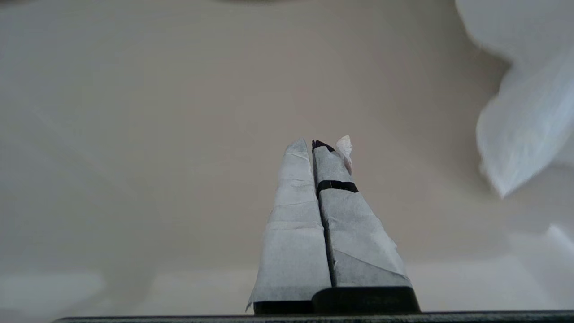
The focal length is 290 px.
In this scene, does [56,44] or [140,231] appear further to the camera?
[56,44]

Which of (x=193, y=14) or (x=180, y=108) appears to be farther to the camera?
(x=193, y=14)

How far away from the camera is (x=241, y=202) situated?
0.727 ft

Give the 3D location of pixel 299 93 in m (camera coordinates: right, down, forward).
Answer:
(0.010, -0.063, 0.266)

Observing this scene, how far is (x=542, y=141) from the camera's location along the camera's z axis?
17.7 cm

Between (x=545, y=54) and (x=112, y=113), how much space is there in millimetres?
341

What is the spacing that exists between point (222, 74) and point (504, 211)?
10.60 inches

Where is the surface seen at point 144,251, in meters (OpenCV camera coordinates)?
(-0.111, 0.069, 0.223)

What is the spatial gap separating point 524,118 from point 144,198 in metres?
0.270

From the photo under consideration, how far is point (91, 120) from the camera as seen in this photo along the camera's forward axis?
26.0 cm

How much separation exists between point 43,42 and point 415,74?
0.393 m

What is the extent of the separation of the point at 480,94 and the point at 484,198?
10.0 cm

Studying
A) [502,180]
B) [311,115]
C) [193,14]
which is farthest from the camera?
[193,14]

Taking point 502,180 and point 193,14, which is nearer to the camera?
point 502,180

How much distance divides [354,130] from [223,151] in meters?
0.113

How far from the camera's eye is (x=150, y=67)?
289 mm

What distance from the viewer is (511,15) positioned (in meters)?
0.208

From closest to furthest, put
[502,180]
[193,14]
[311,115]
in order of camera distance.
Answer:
[502,180] < [311,115] < [193,14]

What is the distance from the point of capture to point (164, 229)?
21.7 cm

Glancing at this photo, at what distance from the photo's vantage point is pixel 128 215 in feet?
0.731

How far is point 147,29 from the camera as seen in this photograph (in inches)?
12.61

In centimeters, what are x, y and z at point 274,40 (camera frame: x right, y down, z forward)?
(-1.5, -12.9, 30.4)

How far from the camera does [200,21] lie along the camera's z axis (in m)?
0.325
